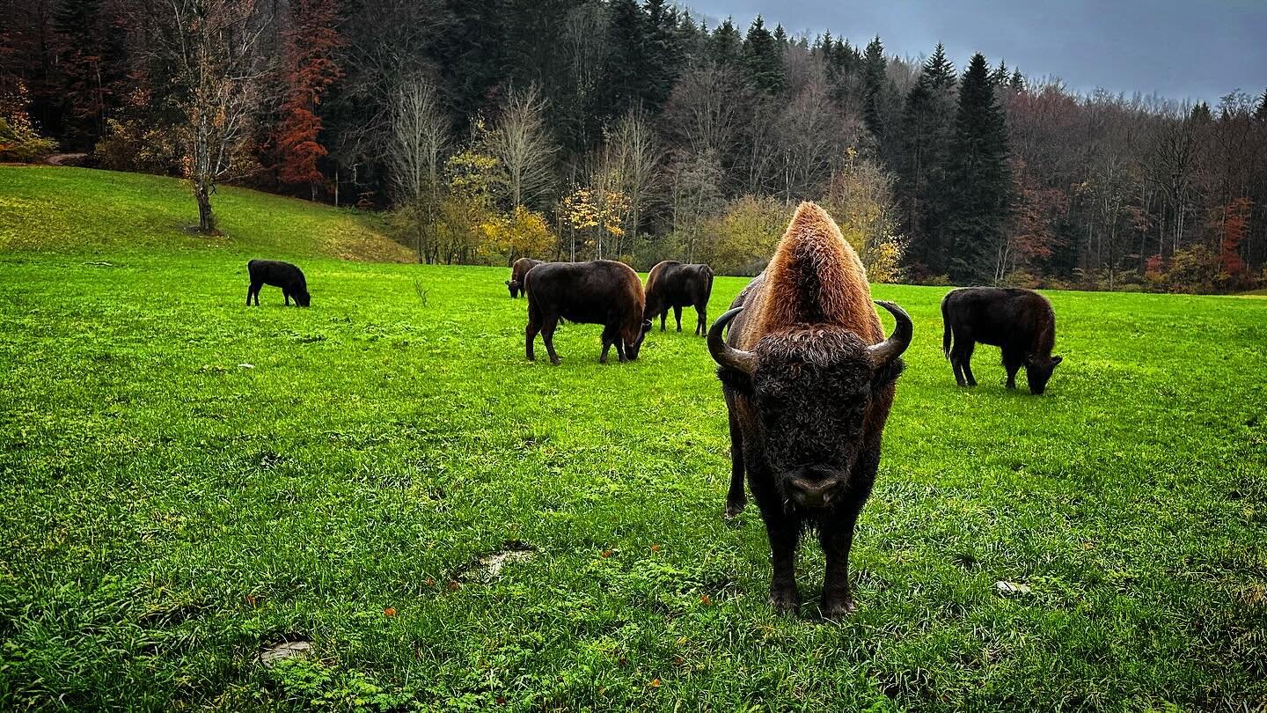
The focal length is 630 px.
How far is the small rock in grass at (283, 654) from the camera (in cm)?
350.9
